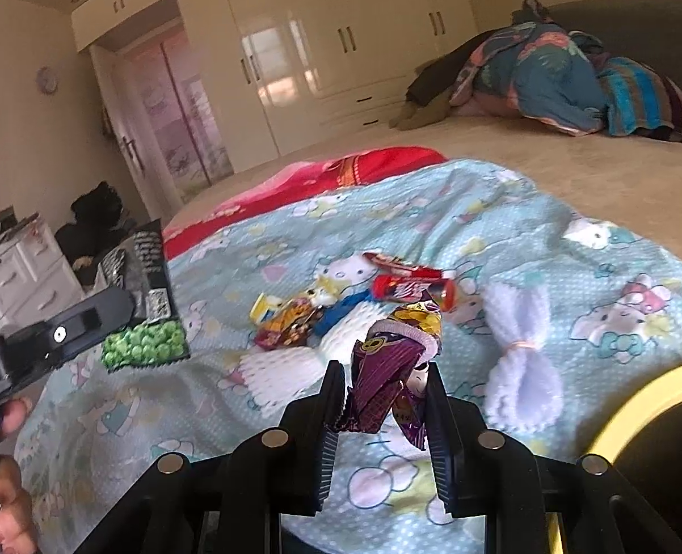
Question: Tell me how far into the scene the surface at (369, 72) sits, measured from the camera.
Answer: About 250.0 centimeters

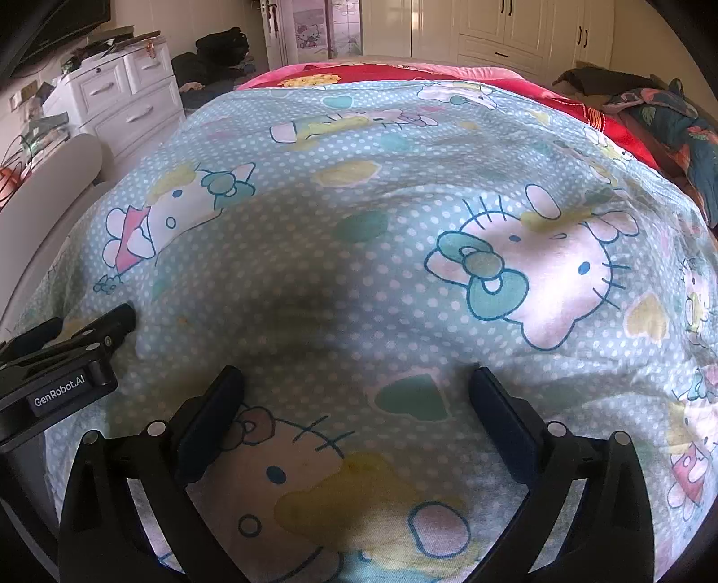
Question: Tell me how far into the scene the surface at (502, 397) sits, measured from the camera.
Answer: About 7.1 centimeters

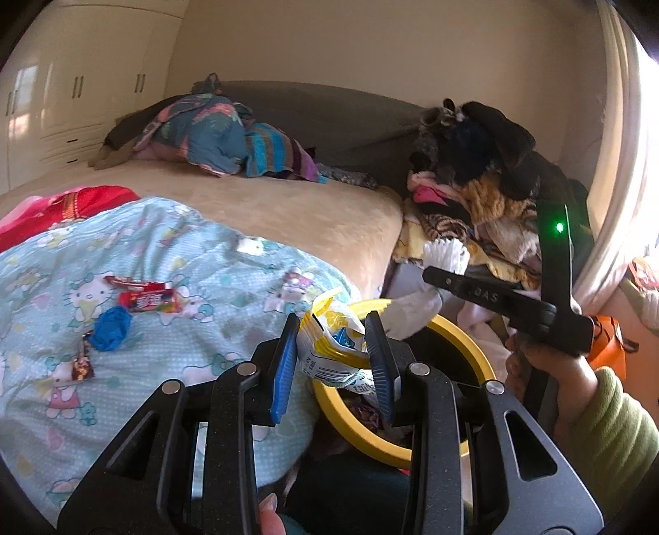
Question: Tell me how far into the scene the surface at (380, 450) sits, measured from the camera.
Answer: About 18.2 centimeters

